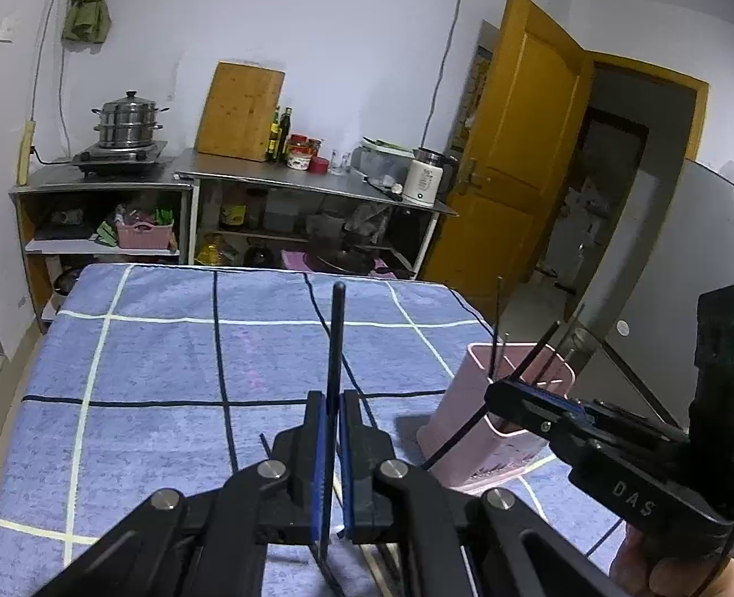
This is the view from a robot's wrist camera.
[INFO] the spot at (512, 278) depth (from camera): 2123 millimetres
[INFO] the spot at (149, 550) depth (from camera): 42 millimetres
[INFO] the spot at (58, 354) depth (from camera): 292 millimetres
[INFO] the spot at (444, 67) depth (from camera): 1533 millimetres
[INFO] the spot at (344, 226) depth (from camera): 1695 millimetres
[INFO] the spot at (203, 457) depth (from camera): 280 millimetres
